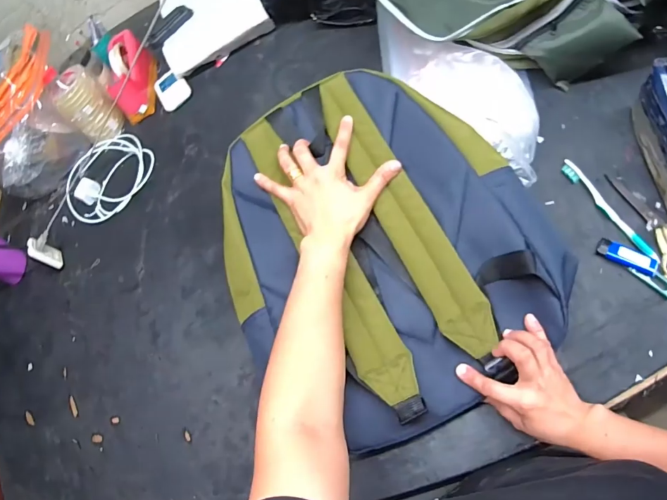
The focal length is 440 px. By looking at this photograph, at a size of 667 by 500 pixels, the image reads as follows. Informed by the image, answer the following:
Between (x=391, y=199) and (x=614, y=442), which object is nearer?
(x=614, y=442)

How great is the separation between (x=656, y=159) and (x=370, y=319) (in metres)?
0.42

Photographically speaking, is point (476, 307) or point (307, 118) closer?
point (476, 307)

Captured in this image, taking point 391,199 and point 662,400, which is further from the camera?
point 662,400

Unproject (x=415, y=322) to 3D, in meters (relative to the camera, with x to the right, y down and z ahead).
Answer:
(0.087, 0.078, 0.455)

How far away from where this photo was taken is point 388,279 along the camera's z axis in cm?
47.4

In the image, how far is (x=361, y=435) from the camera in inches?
17.08

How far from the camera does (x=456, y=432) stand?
44.0cm

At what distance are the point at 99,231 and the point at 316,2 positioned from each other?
57.7 cm

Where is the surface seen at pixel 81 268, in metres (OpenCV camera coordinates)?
(-0.464, 0.039, 0.699)

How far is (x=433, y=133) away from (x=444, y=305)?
0.20 metres

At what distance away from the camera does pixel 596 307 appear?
434 mm

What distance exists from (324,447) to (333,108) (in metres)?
0.39

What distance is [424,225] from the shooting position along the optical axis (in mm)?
469

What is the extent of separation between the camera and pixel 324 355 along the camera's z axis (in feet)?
1.25

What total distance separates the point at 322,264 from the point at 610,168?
39.7cm

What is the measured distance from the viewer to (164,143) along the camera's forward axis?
74.5 cm

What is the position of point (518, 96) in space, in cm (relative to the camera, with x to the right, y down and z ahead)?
(23.8, -20.0, 50.3)

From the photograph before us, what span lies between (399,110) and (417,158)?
69mm

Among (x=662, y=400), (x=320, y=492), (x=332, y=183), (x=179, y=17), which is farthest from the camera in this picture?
(x=662, y=400)

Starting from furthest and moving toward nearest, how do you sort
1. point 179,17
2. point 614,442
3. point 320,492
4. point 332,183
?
point 179,17 → point 332,183 → point 614,442 → point 320,492

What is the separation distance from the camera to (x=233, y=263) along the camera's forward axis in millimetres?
518

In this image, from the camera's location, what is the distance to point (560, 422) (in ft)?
1.20
